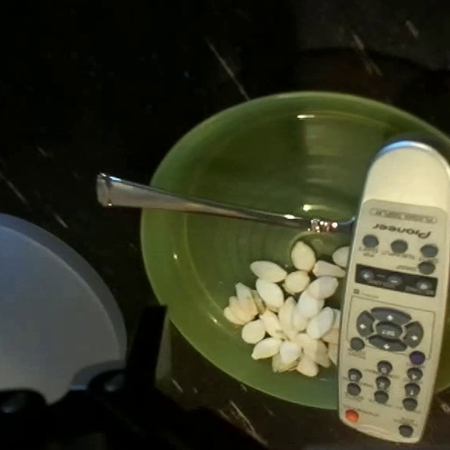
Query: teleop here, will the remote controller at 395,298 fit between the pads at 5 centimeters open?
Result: Yes.
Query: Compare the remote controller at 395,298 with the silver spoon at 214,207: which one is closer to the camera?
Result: The remote controller.
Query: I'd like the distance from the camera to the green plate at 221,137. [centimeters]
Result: Approximately 27.5 centimeters.
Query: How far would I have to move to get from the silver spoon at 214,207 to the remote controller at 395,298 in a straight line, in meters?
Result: Approximately 0.098 meters.
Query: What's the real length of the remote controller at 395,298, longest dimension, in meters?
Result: Approximately 0.129 meters.
